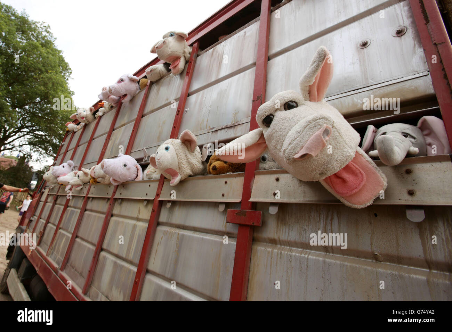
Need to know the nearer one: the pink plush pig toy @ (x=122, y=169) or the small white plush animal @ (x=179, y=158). The small white plush animal.
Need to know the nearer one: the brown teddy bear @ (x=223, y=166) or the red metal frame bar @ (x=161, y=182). The brown teddy bear.
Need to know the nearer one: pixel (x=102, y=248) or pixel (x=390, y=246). Pixel (x=390, y=246).
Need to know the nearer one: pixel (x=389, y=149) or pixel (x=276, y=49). Pixel (x=389, y=149).
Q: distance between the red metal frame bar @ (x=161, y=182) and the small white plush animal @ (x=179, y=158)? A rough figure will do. About 37 centimeters.
